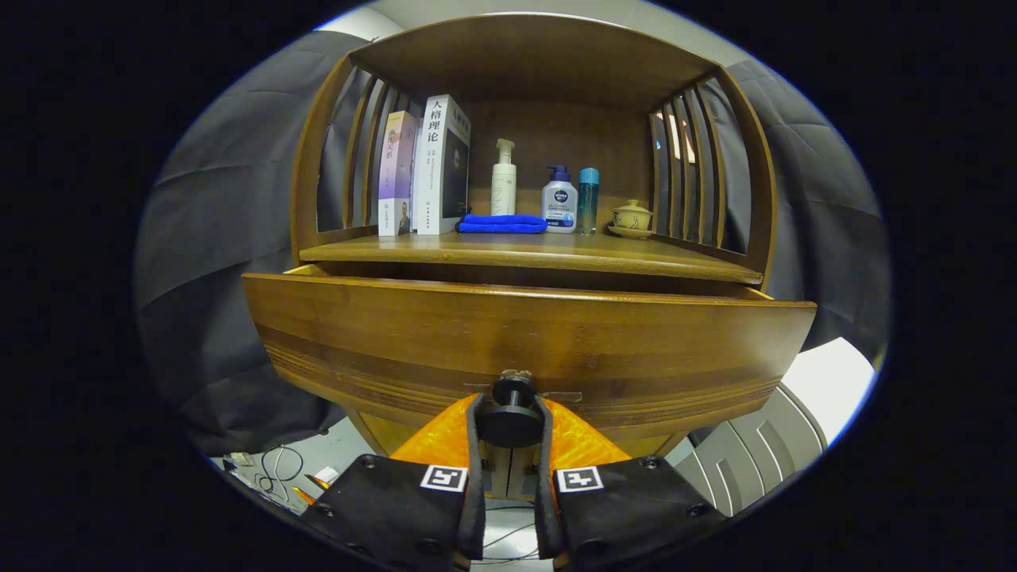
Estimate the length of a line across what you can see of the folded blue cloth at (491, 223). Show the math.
Physical size ≈ 13.2 cm
Opposite edges: (458, 223), (547, 225)
Size in the image = √((547 - 458)² + (225 - 223)²) = 89 px
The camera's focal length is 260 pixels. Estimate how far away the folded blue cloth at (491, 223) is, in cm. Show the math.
Distance from the camera = focal length · physical size / size in the image = 260 · 13.2 / 89 = 38.6 cm
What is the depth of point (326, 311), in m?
0.161
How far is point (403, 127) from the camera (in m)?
0.283
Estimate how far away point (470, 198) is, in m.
0.505
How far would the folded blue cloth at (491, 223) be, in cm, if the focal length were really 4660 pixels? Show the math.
Distance from the camera = focal length · physical size / size in the image = 4660 · 13.2 / 89 = 691.1 cm
